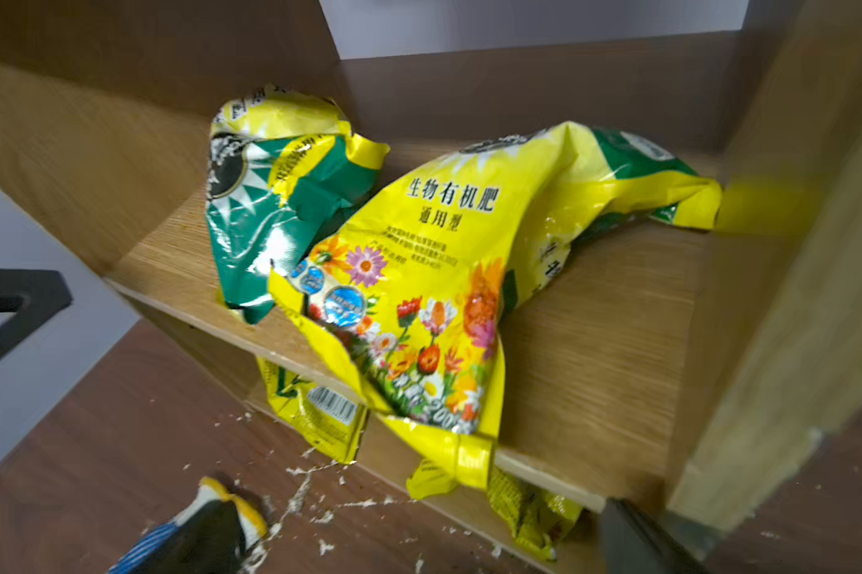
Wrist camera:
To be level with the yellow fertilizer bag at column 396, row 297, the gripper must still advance 5.5 centimeters.
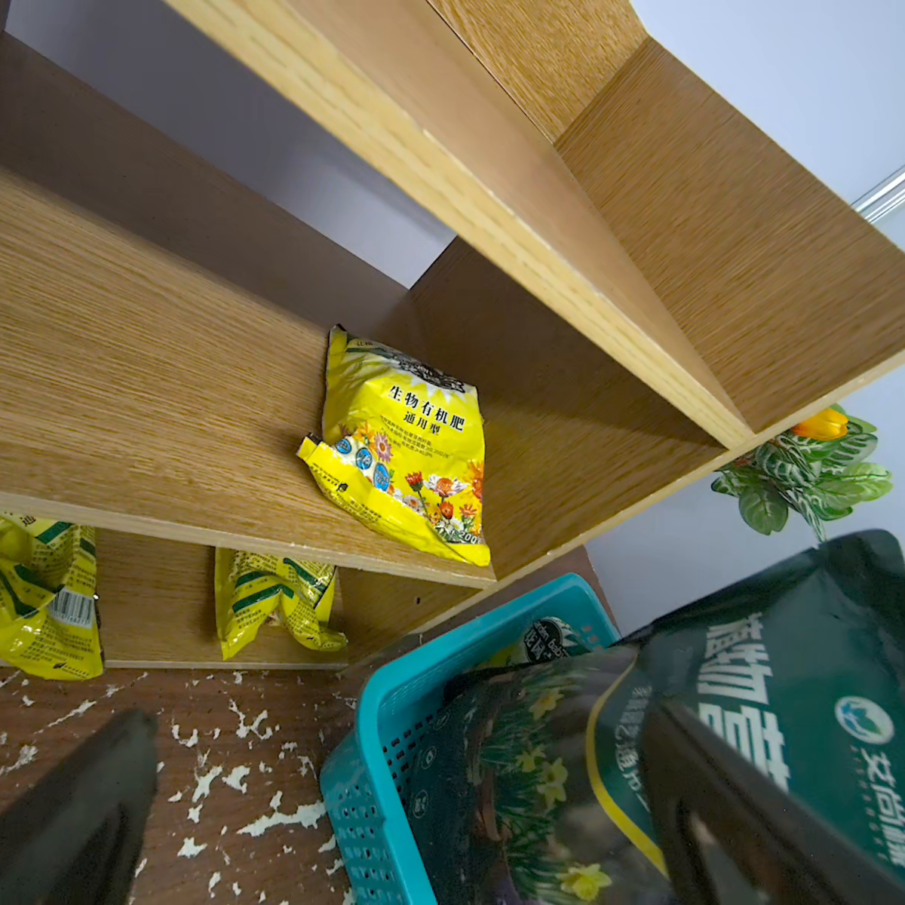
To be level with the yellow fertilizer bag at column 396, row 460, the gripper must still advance 16.2 centimeters.
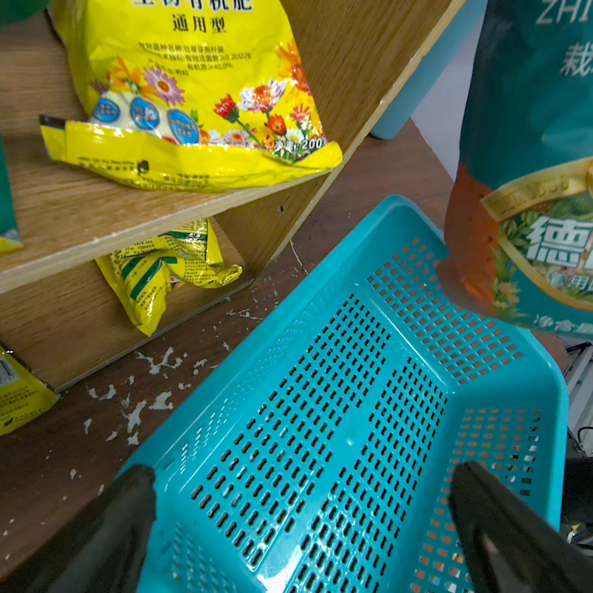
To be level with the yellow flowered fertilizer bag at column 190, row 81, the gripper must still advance 9.0 centimeters.
